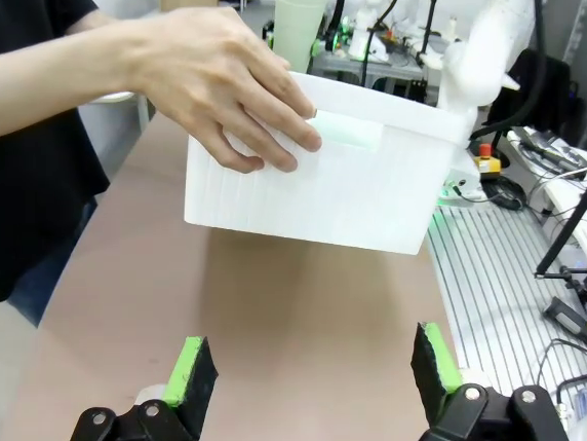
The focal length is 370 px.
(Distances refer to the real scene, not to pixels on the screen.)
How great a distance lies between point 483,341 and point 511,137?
2.665 feet

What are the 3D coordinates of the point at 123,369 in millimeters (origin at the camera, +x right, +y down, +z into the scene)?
(-216, 189, 414)

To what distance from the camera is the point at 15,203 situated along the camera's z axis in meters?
0.475

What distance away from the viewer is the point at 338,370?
0.451 metres

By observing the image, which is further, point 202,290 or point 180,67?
point 202,290

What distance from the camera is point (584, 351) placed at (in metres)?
0.632

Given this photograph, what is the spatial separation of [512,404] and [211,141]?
242 millimetres

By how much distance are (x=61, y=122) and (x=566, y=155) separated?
1455 millimetres

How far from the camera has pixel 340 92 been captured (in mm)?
303

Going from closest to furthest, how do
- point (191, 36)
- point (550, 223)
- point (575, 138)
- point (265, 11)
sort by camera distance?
point (191, 36)
point (550, 223)
point (265, 11)
point (575, 138)

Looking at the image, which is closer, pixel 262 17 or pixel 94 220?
pixel 94 220

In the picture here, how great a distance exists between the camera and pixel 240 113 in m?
0.258

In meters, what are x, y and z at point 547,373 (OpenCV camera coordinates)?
(0.527, 0.311, 0.597)

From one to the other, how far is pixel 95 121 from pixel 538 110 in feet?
9.862

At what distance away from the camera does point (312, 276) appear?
56.3cm

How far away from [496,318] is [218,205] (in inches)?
25.60

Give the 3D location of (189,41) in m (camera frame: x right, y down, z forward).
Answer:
(-0.072, -0.126, 0.234)

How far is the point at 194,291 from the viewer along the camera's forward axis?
0.518m

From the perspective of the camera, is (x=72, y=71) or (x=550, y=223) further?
(x=550, y=223)

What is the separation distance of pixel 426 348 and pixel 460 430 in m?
0.045

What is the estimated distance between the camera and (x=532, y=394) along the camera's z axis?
84 mm

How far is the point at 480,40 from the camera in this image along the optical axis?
68.7cm

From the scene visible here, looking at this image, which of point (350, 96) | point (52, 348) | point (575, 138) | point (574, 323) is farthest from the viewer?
point (575, 138)
